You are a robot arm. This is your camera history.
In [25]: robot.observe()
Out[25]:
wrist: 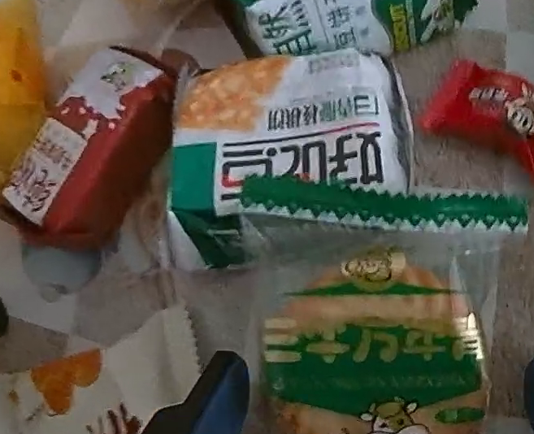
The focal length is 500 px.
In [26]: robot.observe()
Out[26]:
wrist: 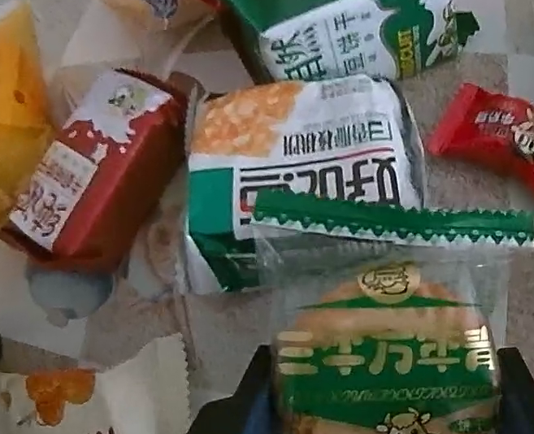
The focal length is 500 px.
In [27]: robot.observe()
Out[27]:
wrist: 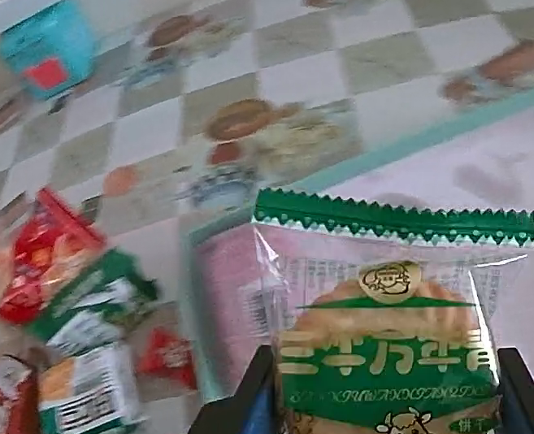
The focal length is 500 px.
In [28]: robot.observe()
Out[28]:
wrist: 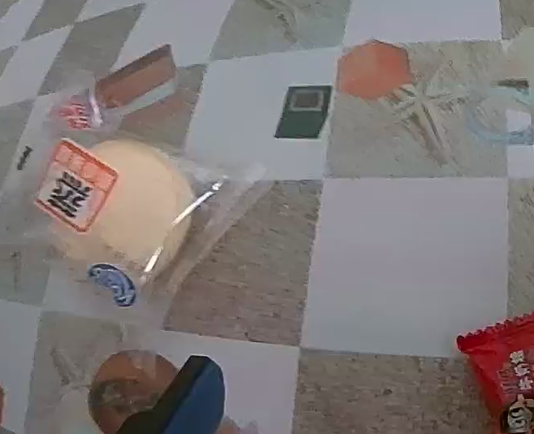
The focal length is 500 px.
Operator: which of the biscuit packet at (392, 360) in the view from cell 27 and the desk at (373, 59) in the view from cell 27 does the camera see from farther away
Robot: desk
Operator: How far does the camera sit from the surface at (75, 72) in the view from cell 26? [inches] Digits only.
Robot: 8.5
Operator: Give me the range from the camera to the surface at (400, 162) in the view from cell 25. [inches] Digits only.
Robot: 4.6
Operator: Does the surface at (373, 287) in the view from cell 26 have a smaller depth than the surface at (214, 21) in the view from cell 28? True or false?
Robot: True
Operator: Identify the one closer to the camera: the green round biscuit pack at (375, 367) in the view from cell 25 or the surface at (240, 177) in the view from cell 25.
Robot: green round biscuit pack at (375, 367) in the view from cell 25
